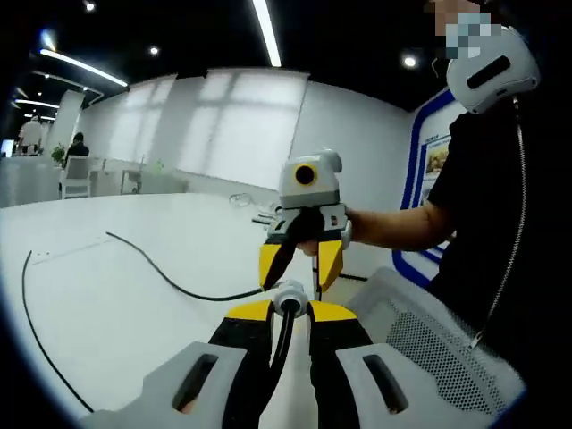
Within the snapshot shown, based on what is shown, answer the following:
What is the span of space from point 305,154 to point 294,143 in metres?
0.205

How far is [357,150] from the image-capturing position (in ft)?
7.551

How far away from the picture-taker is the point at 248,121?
237.8 cm

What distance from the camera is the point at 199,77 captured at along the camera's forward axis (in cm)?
232.8

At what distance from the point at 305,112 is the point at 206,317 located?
8.573 ft

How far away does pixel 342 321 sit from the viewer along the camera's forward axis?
82 mm

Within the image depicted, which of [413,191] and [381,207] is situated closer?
[413,191]

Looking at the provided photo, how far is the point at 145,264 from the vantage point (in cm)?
33.6

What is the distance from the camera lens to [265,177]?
2471mm

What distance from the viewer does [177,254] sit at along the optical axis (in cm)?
45.1

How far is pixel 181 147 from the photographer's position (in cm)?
249.4

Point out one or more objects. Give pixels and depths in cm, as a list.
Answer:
- gland [289, 298]: 11.5 cm

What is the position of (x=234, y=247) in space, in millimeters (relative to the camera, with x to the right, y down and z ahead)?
(-188, 105, 630)

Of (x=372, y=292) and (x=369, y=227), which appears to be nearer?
(x=372, y=292)

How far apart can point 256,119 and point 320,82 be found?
1087mm

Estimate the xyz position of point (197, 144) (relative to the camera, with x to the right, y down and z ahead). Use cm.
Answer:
(-137.2, -109.3, 247.0)

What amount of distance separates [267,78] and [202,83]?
1144mm

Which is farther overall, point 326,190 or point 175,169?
point 175,169
